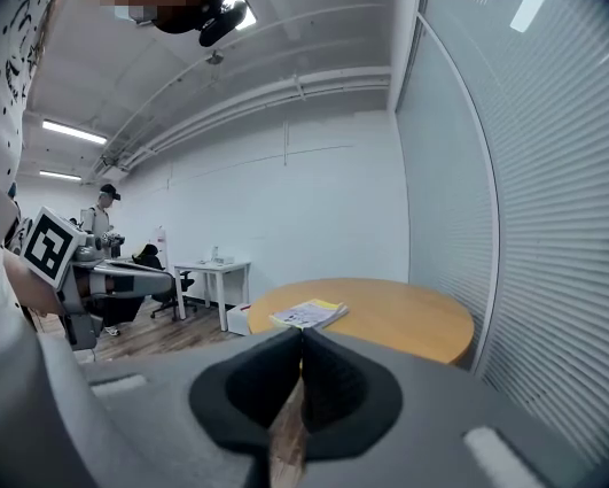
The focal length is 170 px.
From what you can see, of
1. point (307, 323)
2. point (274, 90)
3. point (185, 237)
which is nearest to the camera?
point (307, 323)

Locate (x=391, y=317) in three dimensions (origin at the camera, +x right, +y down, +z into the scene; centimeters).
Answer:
(33.1, 27.9, 58.9)

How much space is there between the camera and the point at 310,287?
3.449ft

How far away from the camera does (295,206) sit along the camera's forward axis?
2137mm

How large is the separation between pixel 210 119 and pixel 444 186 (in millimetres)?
2877

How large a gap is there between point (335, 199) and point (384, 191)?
1.919ft

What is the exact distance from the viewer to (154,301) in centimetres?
249.8

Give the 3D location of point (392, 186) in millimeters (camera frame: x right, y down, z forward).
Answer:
(1022, -663, 1821)

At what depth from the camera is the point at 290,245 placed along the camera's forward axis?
215.9 centimetres

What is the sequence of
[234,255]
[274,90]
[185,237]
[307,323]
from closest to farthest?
[307,323], [274,90], [234,255], [185,237]

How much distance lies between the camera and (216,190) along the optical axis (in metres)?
2.487

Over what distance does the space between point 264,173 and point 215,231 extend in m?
1.158

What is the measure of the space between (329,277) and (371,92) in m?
2.561

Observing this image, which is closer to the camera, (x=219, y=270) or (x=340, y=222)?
(x=219, y=270)

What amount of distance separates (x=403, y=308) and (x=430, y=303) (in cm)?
15.4

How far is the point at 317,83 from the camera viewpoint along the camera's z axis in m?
1.575

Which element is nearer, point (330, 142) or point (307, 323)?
point (307, 323)

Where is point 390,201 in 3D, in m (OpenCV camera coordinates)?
(0.986, -0.486, 1.834)

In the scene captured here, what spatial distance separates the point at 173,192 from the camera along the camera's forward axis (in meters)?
2.804

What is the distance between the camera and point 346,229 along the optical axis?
197.2cm

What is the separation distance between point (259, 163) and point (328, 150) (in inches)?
38.26

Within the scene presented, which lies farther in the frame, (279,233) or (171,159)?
(171,159)

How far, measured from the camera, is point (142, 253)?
170.5 cm
